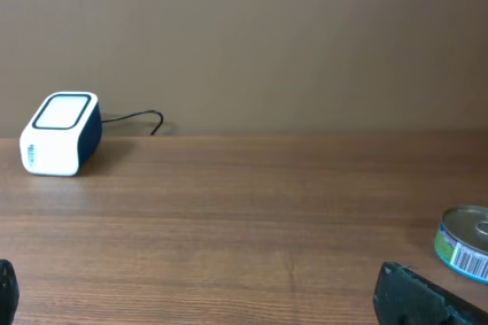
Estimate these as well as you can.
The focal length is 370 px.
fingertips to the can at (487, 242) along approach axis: 19.3 centimeters.
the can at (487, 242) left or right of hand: Right.
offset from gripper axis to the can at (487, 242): Right 25.9 centimeters, down 14.8 centimeters.
